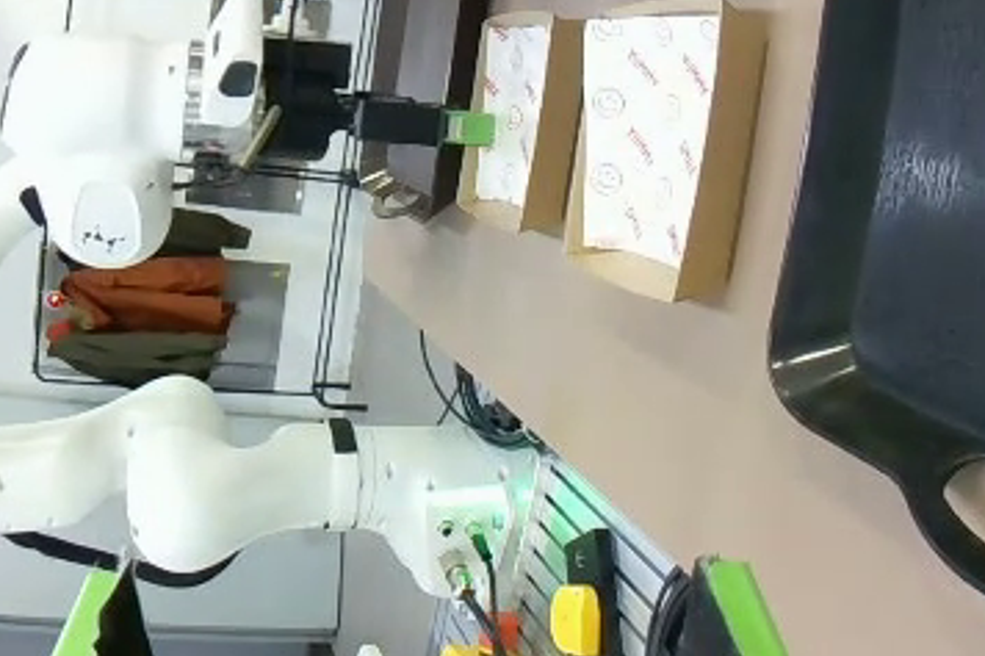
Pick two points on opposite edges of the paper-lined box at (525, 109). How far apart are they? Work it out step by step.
True span ≈ 15.3 cm
Endpoints: (508, 228), (541, 11)
Apparent span = √((541 - 508)² + (228 - 11)²) = 219 px
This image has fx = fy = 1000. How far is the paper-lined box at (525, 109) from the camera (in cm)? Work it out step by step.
Depth = focal length × true span / apparent span = 1000 × 15.3 / 219 = 69.9 cm
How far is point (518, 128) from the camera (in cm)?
67.9
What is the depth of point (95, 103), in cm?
63.2
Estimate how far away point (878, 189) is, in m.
0.35
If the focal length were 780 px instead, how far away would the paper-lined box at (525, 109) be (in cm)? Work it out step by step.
Depth = focal length × true span / apparent span = 780 × 15.3 / 219 = 54.5 cm
